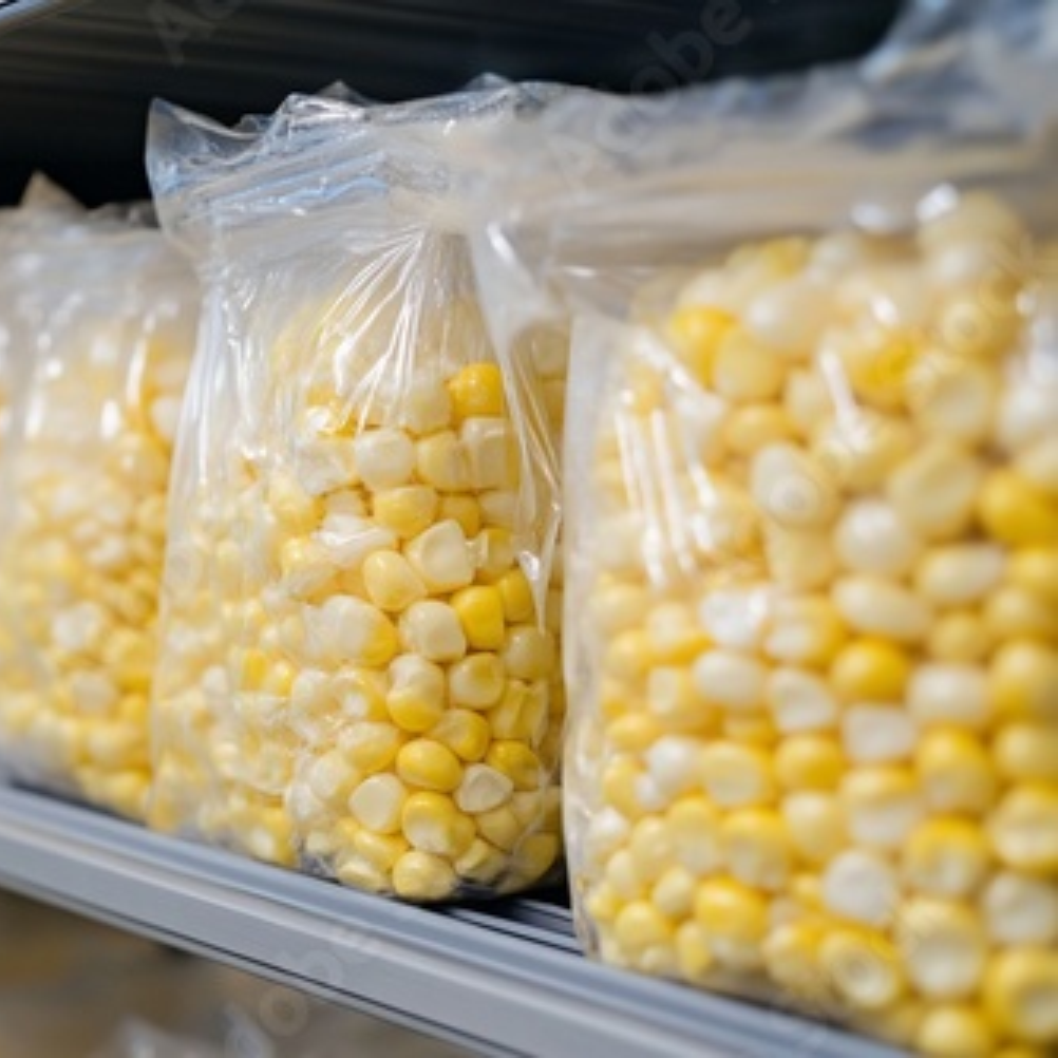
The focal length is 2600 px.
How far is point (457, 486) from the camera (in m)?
0.51
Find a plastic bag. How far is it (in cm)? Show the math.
Position in the image: (353, 514)
Edges: (315, 102), (391, 888)
Apparent size = √((391 - 315)² + (888 - 102)²) = 790 px
Physical size ≈ 15.5 cm
Distance from the camera = focal length × physical size / apparent size = 2600 × 15.5 / 790 = 51.0 cm
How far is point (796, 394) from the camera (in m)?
0.43
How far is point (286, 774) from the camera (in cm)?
52.5
